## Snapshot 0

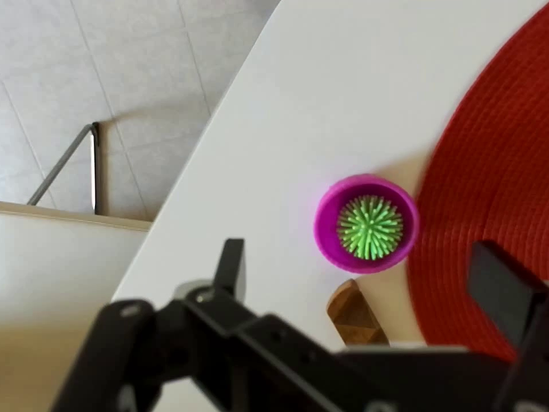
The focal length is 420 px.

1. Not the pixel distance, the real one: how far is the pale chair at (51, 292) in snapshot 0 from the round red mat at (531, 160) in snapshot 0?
I get 61.9 centimetres.
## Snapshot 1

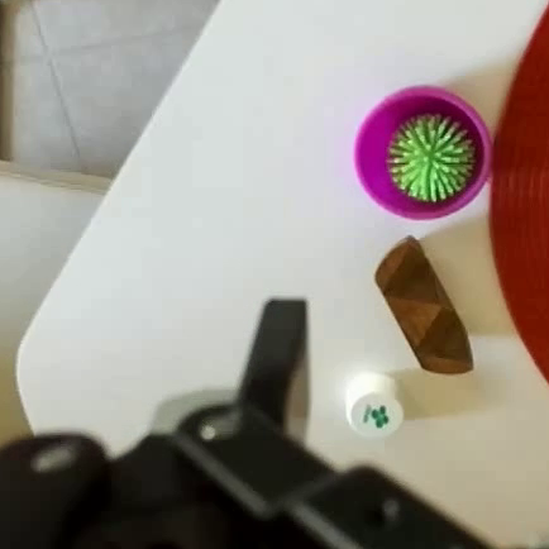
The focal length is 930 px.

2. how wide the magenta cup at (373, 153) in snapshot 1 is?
About 5.8 centimetres, judging by the image.
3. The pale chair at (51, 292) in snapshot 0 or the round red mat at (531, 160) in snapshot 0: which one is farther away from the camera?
That's the pale chair.
